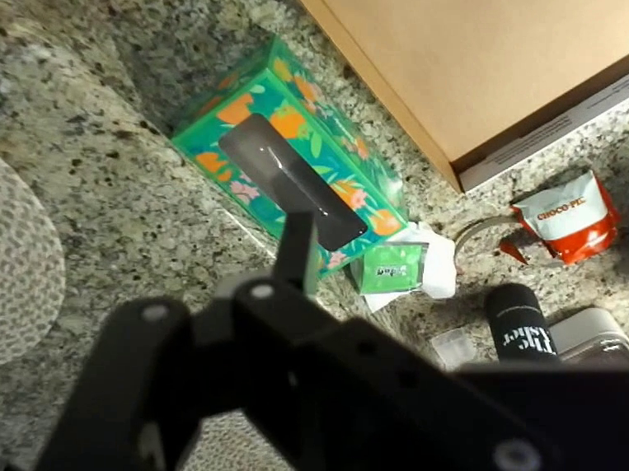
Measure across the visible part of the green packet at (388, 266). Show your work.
Actual size: about 8.8 cm
Opposite edges: (352, 269), (423, 265)
Apparent size = sqrt((423 - 352)^2 + (269 - 265)^2) = 71 px
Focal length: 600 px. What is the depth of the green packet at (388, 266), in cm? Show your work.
Distance = focal length * actual size / apparent size = 600 * 8.8 / 71 = 74.4 cm
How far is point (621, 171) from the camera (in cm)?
71.7
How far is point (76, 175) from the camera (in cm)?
55.4
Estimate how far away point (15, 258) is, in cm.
59.6
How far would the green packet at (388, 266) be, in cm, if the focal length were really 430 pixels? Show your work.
Distance = focal length * actual size / apparent size = 430 * 8.8 / 71 = 53.3 cm
